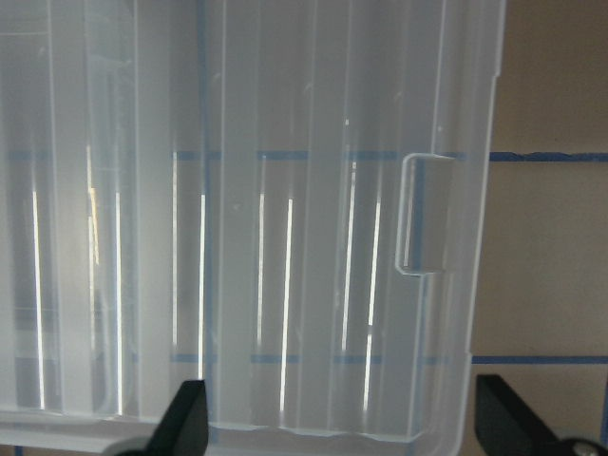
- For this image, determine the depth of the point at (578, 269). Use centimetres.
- Estimated at 51.1 centimetres.
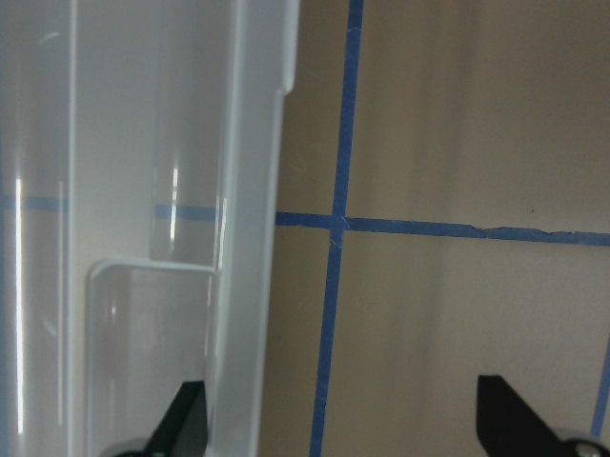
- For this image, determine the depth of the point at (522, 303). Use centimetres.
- Estimated at 35.1 centimetres.
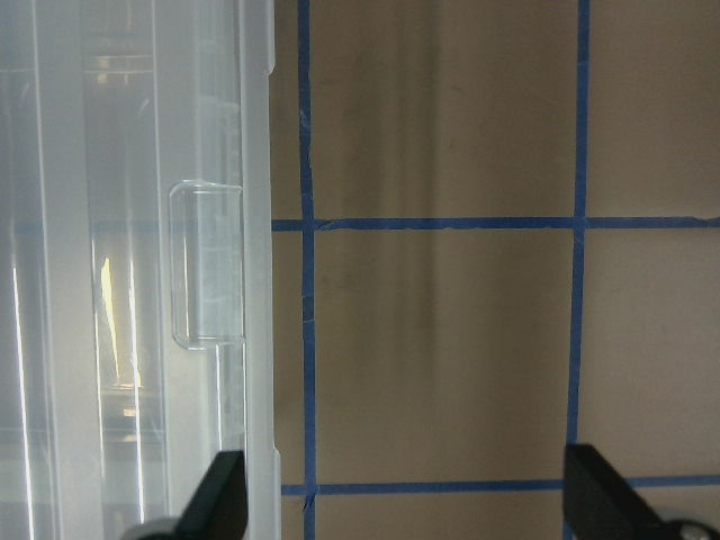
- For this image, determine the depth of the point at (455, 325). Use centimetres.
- Estimated at 46.5 centimetres.
